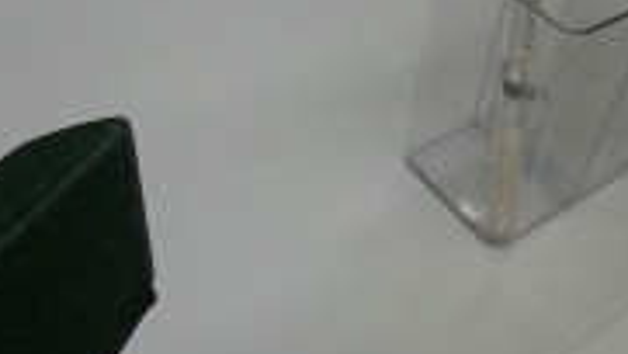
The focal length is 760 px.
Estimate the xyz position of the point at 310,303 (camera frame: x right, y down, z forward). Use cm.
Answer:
(-0.1, 4.4, 26.4)

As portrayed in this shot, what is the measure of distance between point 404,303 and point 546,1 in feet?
0.391

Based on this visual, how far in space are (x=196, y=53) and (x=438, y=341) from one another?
0.583 ft

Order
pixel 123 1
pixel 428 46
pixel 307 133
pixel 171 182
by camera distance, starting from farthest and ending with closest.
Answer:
pixel 123 1 → pixel 307 133 → pixel 171 182 → pixel 428 46

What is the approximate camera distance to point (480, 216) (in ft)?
0.923

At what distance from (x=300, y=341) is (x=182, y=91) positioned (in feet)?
0.437

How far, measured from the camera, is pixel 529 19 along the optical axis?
0.711 feet

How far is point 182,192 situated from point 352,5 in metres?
0.147

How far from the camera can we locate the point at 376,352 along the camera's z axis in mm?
252

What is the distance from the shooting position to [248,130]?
12.67 inches

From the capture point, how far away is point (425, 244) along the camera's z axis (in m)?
0.284

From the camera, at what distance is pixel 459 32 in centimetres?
24.7

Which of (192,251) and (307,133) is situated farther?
(307,133)

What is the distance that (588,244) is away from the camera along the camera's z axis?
0.286 metres

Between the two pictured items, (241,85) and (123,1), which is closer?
(241,85)

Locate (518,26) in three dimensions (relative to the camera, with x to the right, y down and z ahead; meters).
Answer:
(0.062, -0.046, 0.222)

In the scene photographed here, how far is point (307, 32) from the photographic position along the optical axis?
37.0cm

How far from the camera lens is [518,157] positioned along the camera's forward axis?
0.252 meters

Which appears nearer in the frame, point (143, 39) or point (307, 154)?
point (307, 154)

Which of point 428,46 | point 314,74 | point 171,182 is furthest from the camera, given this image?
point 314,74

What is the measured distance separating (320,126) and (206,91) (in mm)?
53

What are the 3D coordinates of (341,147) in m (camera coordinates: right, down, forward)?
(0.012, -0.012, 0.318)
